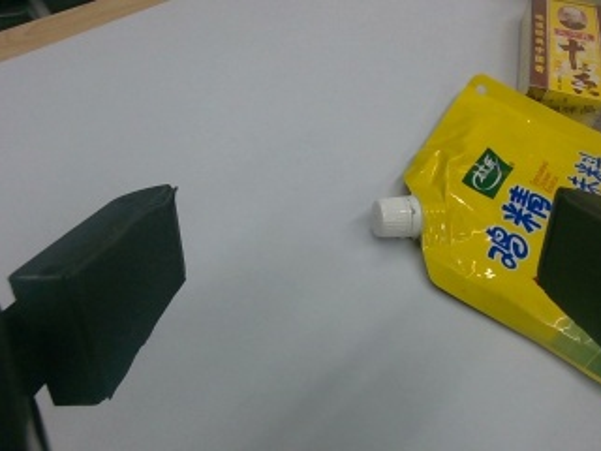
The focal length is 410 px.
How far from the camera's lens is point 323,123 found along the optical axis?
259 millimetres

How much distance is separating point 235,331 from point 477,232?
0.13 meters

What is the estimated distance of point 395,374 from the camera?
171 millimetres

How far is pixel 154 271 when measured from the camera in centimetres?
8.2

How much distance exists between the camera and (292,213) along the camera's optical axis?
22.0cm

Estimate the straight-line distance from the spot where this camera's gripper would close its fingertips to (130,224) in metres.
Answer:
0.05

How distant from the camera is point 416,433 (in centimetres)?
15.8

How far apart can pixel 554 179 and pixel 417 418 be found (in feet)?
0.49

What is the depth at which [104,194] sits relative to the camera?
0.755 feet

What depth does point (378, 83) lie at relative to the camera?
0.28 meters

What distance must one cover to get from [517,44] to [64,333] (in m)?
0.36

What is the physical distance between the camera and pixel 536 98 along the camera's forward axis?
0.25m

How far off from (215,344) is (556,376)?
0.15 metres

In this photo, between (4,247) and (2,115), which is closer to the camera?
(4,247)

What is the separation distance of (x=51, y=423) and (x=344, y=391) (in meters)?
0.12

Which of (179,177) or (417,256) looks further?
(179,177)

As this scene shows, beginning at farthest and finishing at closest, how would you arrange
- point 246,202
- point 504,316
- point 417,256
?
point 246,202 > point 417,256 > point 504,316

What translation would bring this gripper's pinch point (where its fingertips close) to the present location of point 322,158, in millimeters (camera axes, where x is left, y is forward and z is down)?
(1, 135, -35)

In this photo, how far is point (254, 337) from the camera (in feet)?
0.60

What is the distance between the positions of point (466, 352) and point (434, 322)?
0.02 metres

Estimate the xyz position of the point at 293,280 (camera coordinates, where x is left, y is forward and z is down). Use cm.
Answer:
(0.3, 19.7, 2.7)

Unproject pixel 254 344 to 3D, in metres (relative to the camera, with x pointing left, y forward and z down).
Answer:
(0.020, 0.181, 0.052)

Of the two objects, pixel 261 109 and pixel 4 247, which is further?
pixel 261 109

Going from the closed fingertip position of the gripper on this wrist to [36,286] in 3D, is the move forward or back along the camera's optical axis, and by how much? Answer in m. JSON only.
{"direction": "back", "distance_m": 0.045}

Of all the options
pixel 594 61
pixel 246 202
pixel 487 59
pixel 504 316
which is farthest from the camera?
pixel 487 59

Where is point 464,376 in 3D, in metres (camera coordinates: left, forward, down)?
(-0.071, 0.169, 0.065)

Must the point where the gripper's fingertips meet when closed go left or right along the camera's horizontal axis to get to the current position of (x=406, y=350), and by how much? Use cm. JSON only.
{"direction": "right", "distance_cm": 3.3}
